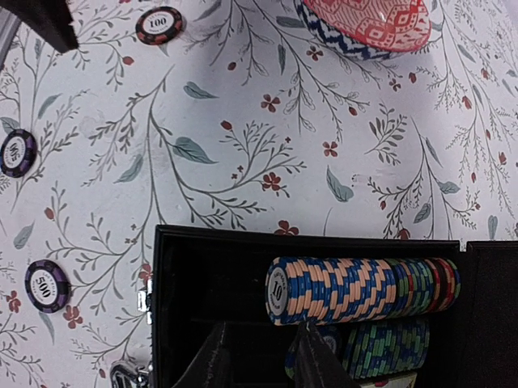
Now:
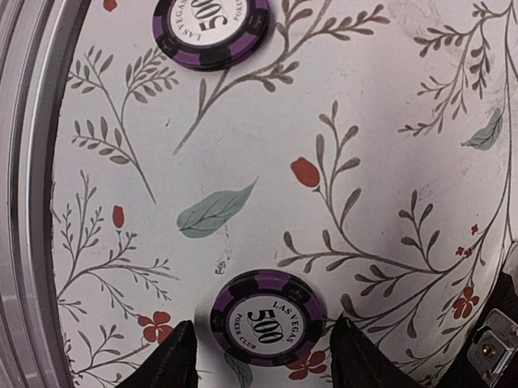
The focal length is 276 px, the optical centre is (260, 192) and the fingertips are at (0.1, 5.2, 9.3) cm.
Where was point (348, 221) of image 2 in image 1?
[66, 232]
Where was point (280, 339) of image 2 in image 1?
[50, 294]
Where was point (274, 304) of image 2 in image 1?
[43, 274]
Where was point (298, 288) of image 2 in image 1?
[49, 264]
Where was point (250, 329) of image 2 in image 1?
[38, 289]
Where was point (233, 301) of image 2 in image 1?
[30, 274]
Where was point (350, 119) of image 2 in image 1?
[62, 186]
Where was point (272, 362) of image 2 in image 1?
[51, 309]
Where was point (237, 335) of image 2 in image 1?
[35, 294]
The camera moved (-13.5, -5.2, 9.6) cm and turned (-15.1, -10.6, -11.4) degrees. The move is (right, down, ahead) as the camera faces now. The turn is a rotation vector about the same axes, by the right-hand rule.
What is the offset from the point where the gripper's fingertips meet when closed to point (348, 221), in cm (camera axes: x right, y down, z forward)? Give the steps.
Same point in image 1: (66, 232)
Lens distortion: too large to triangulate
Depth by eye ≈ 8.9 cm
Right of the camera = (x − centre x) × depth ÷ focal length = (348 − 260) × 8.9 ÷ 276 = 2.8 cm
Down from the camera = (y − centre y) × depth ÷ focal length = (221 − 192) × 8.9 ÷ 276 = 0.9 cm
From the fingertips = (right, down, depth) − fingertips = (2.8, 0.9, 8.9) − (0.1, 5.2, 9.3) = (2.7, -4.3, -0.4) cm
Between the fingers? no
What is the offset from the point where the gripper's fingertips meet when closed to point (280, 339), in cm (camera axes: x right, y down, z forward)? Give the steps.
Same point in image 1: (50, 294)
Lens distortion: noticeable, but triangulation still works here
Without the rotation = (50, 294) rotated by (15.1, 10.6, 11.4) degrees = (121, 179)
Parallax in y = 179 − 339 = -160 px
Pixels from centre = 179 − 192 = -13 px
Depth = (focal length × move down − pixels from centre × move ahead) ÷ parallax = (276 × (-5.2) − (-13) × 9.6) ÷ (-160) = (-1435.2 − (-124.8)) ÷ (-160) = -1310.4 ÷ (-160) = 8.2 cm
Right of the camera ≈ 0.7 cm
Down from the camera ≈ 4.9 cm
From the fingertips = (right, down, depth) − fingertips = (0.7, 4.9, 8.2) − (0.1, 5.2, 9.3) = (0.6, -0.3, -1.1) cm
Between the fingers? yes
